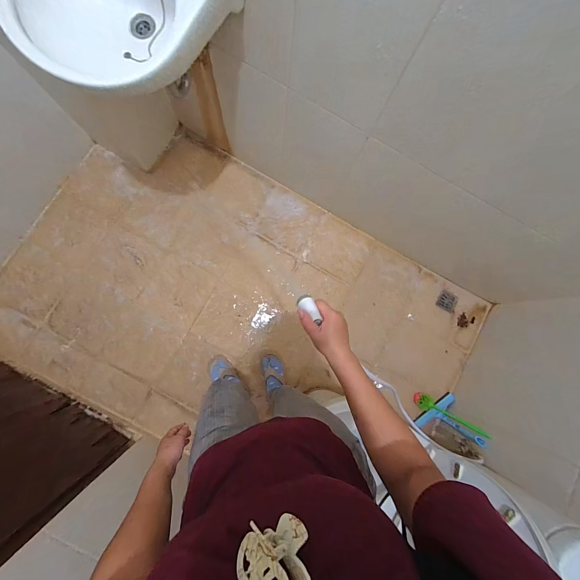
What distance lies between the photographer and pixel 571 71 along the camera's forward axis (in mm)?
498

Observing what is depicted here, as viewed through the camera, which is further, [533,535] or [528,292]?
[528,292]

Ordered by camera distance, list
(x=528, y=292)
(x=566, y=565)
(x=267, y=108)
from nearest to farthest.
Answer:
(x=566, y=565), (x=267, y=108), (x=528, y=292)

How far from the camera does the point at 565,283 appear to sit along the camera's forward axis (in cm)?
96.1

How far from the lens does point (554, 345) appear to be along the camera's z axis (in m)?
1.060

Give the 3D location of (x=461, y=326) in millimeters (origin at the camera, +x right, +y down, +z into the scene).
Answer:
(884, 190, 1378)

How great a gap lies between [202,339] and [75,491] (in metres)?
0.636

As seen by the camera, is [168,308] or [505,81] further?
[168,308]

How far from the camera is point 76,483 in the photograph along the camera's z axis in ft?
2.653

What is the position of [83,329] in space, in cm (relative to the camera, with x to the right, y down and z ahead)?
(-93.7, 18.1, 121.2)

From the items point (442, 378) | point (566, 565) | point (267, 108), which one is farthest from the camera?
point (442, 378)

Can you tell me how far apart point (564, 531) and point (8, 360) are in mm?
1908

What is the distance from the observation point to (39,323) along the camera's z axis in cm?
119.8

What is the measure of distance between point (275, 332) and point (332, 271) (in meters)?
0.428

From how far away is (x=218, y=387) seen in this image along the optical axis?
0.768 m

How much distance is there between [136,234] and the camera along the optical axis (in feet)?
4.254

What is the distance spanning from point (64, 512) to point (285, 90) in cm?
136.0

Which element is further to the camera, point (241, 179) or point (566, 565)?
point (241, 179)

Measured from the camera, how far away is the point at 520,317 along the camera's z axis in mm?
1170

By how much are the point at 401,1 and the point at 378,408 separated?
0.772 meters

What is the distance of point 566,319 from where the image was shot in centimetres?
100.0

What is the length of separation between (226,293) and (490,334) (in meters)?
1.285

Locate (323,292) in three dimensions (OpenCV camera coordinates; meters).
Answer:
(0.169, 0.013, 1.354)
